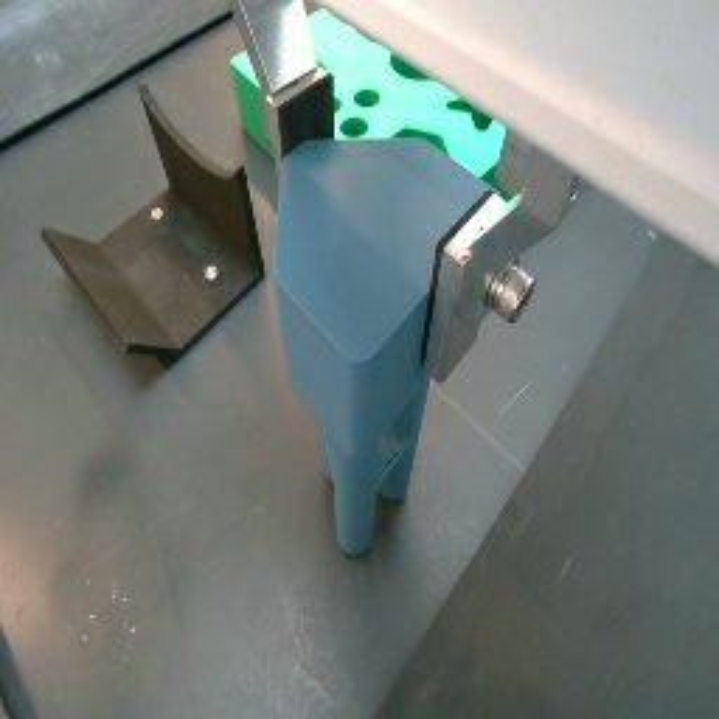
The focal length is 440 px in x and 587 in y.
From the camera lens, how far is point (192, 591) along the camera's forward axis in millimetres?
234

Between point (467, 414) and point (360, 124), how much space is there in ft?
0.612

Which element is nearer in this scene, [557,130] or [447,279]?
[557,130]

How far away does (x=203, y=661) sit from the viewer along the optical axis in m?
0.219

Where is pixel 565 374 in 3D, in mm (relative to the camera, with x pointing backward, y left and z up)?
(-286, -141, -8)

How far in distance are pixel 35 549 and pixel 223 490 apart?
10.7cm

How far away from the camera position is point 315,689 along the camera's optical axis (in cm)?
21.2

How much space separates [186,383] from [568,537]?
235mm

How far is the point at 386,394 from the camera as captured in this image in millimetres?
127

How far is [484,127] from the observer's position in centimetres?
37.1

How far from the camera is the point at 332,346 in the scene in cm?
11.2

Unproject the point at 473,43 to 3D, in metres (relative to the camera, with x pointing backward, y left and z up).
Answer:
(-0.074, -0.021, 0.040)

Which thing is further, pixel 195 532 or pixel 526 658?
pixel 195 532

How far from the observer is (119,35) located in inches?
18.31

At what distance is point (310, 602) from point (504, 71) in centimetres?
21.1

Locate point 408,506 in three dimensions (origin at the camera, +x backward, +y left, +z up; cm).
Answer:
(-25.1, -3.3, -6.3)

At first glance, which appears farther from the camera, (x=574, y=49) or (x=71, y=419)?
(x=71, y=419)

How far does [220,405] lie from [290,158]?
174 mm

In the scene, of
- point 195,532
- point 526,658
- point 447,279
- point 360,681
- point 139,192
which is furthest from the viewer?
point 139,192

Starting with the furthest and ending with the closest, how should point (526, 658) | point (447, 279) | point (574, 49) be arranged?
point (526, 658), point (447, 279), point (574, 49)

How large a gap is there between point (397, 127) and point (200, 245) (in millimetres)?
165

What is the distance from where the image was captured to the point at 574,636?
0.165 meters

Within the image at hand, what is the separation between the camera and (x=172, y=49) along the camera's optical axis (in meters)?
0.495
